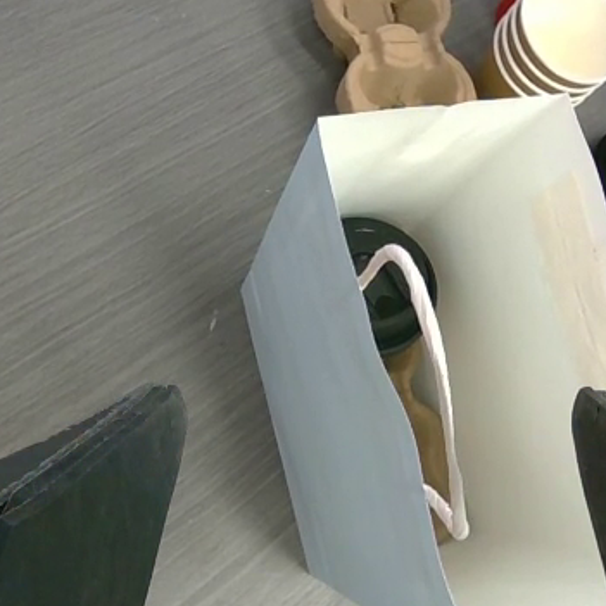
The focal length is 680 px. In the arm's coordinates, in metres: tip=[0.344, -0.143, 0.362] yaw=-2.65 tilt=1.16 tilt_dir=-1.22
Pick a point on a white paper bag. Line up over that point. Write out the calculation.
White paper bag: pixel (491, 182)
Going straight down, the gripper lands at: (224, 464)
Gap right in the picture ≈ 0.108 m
Gap up in the picture ≈ 0.135 m
Picture right, in the arm's axes = (cos(yaw), sin(yaw)) = (cos(-2.65), sin(-2.65)) = (-0.882, -0.472)
Picture up, in the arm's axes = (-sin(yaw), cos(yaw)) = (0.472, -0.882)
Move = gap right × picture right + gap up × picture up = 0.108 × (-0.882, -0.472) + 0.135 × (0.472, -0.882) = (-0.032, -0.170) m
Goal = tip + move = (0.344, -0.143) + (-0.032, -0.170) = (0.312, -0.313) m
Length of the move = √((-0.032)² + (-0.170)²) = 0.173 m
Lined up already (within 0.02 m)? 0.173 ≥ 0.02, so no
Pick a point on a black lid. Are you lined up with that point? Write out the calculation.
Black lid: pixel (392, 315)
Going straight down, the gripper lands at: (224, 464)
Gap right in the picture ≈ 0.076 m
Gap up in the picture ≈ 0.078 m
Picture right, in the arm's axes = (cos(yaw), sin(yaw)) = (cos(-2.65), sin(-2.65)) = (-0.882, -0.472)
Picture up, in the arm's axes = (-sin(yaw), cos(yaw)) = (0.472, -0.882)
Move = gap right × picture right + gap up × picture up = 0.076 × (-0.882, -0.472) + 0.078 × (0.472, -0.882) = (-0.030, -0.105) m
Goal = tip + move = (0.344, -0.143) + (-0.030, -0.105) = (0.314, -0.248) m
Length of the move = √((-0.030)² + (-0.105)²) = 0.109 m
Lined up (within 0.02 m)? 0.109 ≥ 0.02, so no
